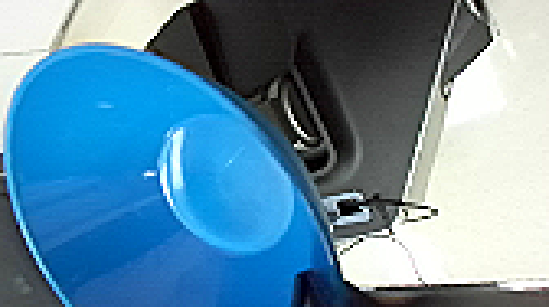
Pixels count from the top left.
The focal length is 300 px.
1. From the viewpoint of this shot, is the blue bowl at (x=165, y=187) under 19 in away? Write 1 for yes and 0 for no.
1
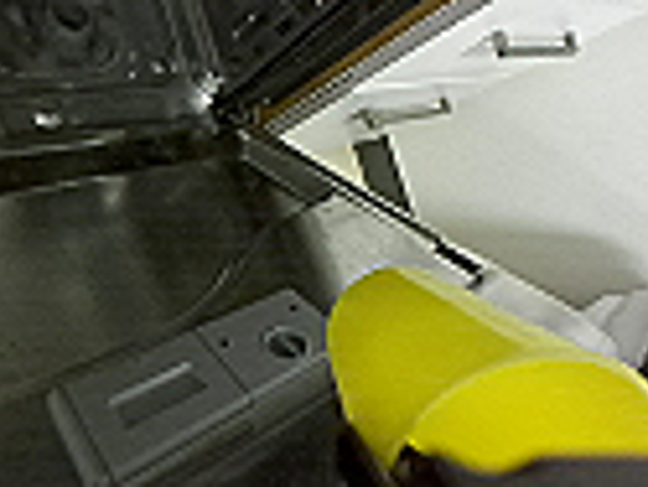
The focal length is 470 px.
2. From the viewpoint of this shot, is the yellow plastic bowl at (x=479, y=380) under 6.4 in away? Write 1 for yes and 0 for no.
1
